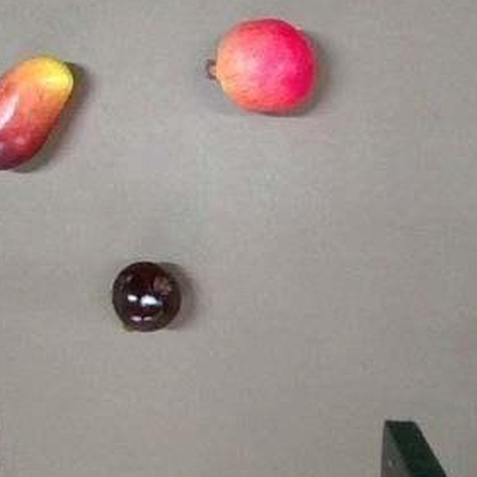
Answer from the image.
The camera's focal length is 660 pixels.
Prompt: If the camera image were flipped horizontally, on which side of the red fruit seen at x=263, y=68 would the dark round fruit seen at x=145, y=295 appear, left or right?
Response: right

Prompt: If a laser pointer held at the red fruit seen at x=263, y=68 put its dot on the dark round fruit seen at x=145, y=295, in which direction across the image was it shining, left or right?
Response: left

